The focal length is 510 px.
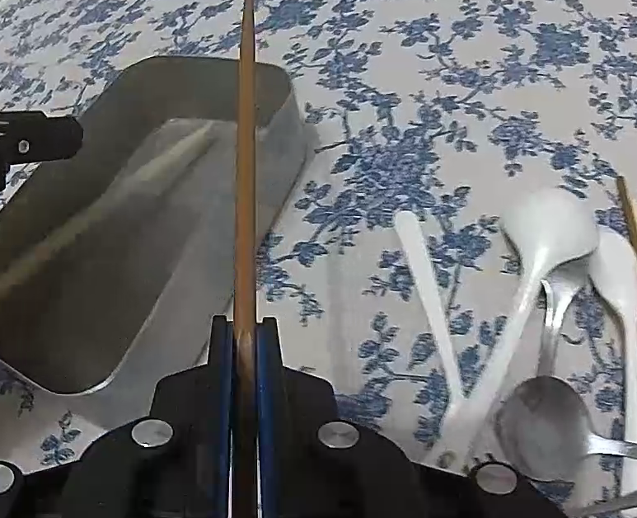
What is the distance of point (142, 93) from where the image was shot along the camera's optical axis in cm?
31.1

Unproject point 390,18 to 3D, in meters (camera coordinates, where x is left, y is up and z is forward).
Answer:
(-0.065, 0.196, 0.385)

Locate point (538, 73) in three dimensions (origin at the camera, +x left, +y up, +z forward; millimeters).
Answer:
(-164, 128, 328)

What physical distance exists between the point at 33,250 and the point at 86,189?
0.054 m

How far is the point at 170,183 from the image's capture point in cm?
30.4

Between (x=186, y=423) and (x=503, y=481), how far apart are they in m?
0.055

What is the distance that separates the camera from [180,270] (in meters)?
0.201

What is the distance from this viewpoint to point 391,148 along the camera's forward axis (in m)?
0.302

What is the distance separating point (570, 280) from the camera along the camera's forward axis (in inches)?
8.90

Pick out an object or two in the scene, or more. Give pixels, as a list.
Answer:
- brown chopstick (245, 164)

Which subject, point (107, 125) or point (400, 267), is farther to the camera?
point (107, 125)

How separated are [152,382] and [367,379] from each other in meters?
0.094

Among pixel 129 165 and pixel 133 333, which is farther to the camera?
pixel 129 165

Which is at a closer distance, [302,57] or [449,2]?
[302,57]

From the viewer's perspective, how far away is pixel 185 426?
0.279ft

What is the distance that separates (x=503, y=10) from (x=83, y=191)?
1.198 ft

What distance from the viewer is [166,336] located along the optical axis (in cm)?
20.4

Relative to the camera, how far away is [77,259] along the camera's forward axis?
277 millimetres
